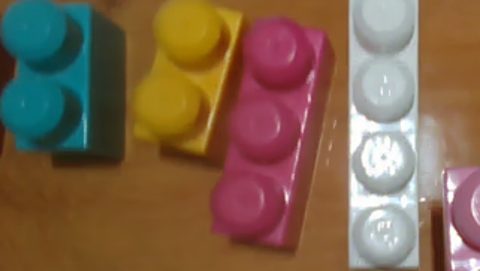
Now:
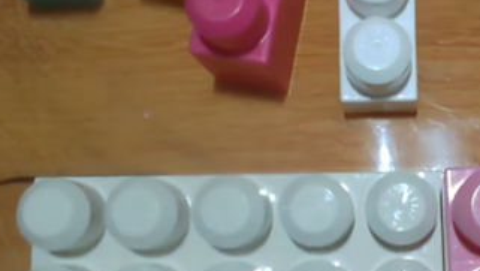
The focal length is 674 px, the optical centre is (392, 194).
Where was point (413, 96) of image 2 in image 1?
[415, 265]
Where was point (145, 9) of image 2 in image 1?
[165, 165]
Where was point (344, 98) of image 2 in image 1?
[352, 266]
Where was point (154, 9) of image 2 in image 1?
[174, 165]
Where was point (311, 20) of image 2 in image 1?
[321, 176]
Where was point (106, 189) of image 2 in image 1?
out of view
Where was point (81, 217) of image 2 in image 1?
out of view
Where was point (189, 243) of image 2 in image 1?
out of view
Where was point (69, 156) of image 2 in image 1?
out of view
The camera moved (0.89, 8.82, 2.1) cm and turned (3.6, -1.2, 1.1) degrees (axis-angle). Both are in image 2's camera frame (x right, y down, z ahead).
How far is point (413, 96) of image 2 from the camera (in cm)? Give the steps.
Same point in image 1: (415, 265)
Lens distortion: small
With the camera's turn undone = (415, 265) rotated by (-3.6, 1.2, -1.1) degrees = (431, 308)
Shift in y = 308 - 96 = 212 px
Pixels from centre = 308 - 194 = 114 px
Depth = (focal length * move down - pixels from centre * move ahead) / shift = (674 * 8.82 - 114 * 2.1) / 212 = (5944.68 - 239.4) / 212 = 5705.28 / 212 = 26.9 cm
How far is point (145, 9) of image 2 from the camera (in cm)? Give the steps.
Same point in image 1: (165, 165)
Lens distortion: small
With the camera's turn undone = (165, 165) rotated by (-3.6, 1.2, -1.1) degrees = (181, 212)
Shift in y = 212 - 9 = 203 px
Pixels from centre = 212 - 194 = 18 px
Depth = (focal length * move down - pixels from centre * move ahead) / shift = (674 * 8.82 - 18 * 2.1) / 203 = (5944.68 - 37.8) / 203 = 5906.88 / 203 = 29.1 cm
